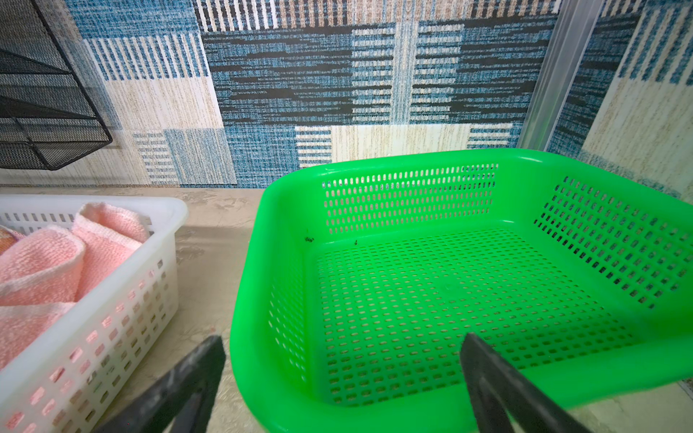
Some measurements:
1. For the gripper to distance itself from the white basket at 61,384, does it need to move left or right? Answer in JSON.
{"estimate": "right"}
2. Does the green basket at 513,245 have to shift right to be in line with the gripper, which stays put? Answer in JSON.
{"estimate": false}
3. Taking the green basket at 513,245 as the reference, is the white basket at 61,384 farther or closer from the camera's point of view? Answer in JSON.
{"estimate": "closer"}
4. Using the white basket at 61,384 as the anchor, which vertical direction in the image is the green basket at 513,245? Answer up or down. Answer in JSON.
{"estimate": "up"}
